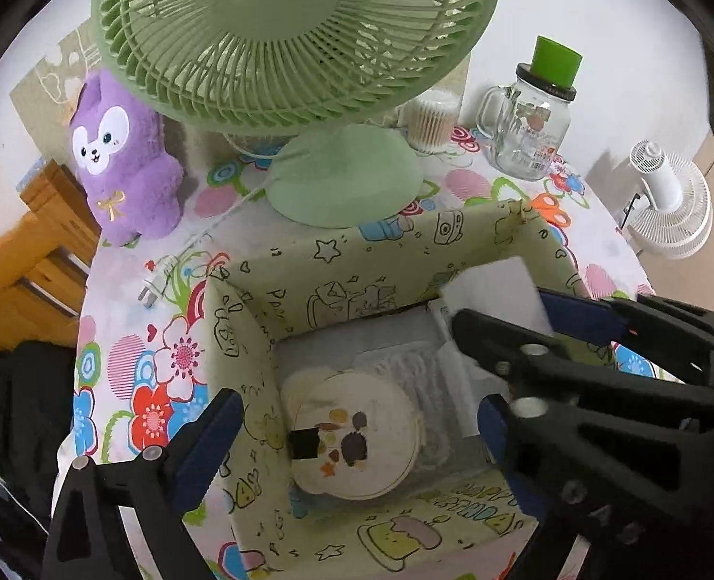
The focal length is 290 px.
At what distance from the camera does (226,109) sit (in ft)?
0.42

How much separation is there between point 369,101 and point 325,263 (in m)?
0.10

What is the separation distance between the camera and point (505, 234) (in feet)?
0.53

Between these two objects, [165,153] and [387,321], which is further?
[165,153]

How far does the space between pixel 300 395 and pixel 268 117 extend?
17.0 cm

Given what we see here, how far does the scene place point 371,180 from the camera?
0.901ft

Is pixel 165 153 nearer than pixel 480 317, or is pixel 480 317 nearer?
pixel 480 317

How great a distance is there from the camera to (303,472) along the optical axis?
5.47 inches

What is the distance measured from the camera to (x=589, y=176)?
0.53 metres

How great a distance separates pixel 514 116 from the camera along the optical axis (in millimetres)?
247

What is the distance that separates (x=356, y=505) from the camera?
14.4 cm

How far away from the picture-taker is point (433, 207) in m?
0.28

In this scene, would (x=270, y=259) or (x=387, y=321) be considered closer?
(x=270, y=259)

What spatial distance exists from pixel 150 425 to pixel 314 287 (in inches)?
7.51

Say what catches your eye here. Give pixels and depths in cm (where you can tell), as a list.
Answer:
- purple plush (121,166)
- green desk fan (346,177): 27.4 cm
- round cream tin (355,434): 14.0 cm
- glass jar (532,124)
- green cartoon-print fabric box (355,272): 15.8 cm

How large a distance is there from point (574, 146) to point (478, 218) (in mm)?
564

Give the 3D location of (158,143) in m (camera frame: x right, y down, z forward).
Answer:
(-0.204, -0.156, 0.224)

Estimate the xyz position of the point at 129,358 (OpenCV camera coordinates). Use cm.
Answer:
(-21.7, 6.1, 21.1)
